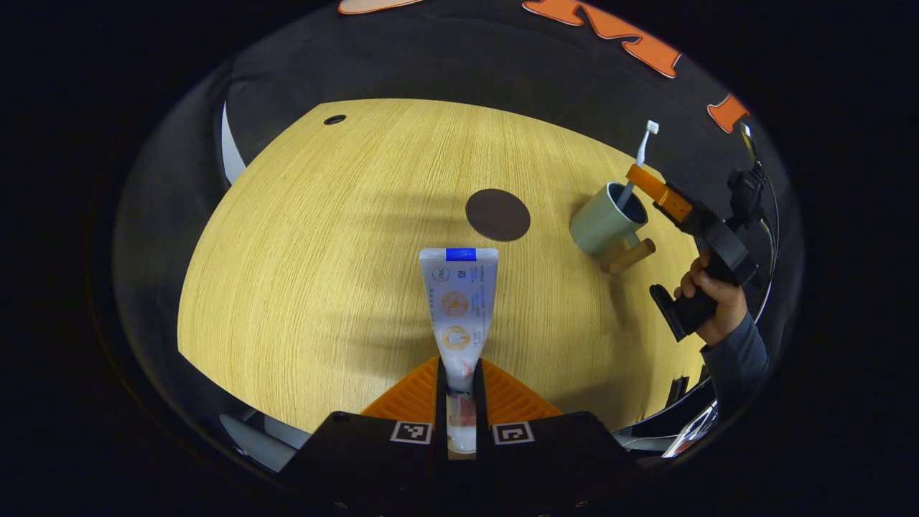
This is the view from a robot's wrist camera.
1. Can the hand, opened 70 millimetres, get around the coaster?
No
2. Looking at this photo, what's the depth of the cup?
267 millimetres
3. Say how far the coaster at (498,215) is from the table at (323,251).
253 millimetres
